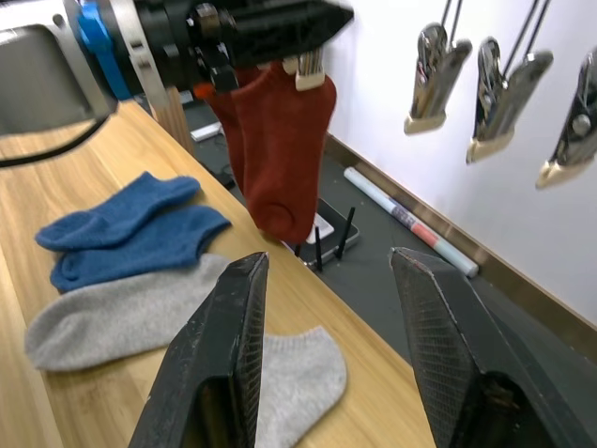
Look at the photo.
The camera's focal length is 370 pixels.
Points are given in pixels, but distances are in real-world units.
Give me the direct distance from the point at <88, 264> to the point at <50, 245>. 4.5 cm
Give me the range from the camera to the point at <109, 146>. 53.2 cm
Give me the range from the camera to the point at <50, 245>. 36.3 cm
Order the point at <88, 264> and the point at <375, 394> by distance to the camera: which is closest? the point at <375, 394>
